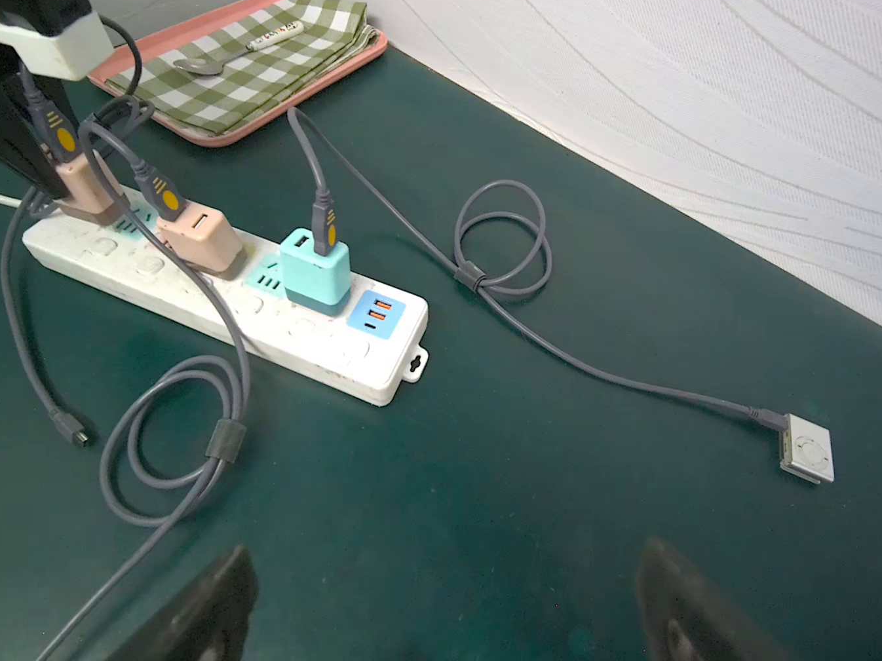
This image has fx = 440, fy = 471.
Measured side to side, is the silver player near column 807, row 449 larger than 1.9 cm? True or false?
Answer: True
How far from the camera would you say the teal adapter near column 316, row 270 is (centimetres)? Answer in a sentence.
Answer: The distance from the camera to the teal adapter near column 316, row 270 is 29.4 cm.
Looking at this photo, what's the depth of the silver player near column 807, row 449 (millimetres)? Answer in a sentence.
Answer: The distance from the camera to the silver player near column 807, row 449 is 319 mm.
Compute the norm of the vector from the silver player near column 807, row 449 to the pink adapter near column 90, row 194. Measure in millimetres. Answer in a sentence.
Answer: The direct distance between the silver player near column 807, row 449 and the pink adapter near column 90, row 194 works out to 534 mm.
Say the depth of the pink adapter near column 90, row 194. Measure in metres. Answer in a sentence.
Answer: The camera sees the pink adapter near column 90, row 194 at a depth of 0.304 m.
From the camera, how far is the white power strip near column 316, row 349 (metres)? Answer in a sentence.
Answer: The white power strip near column 316, row 349 is at a depth of 0.308 m.
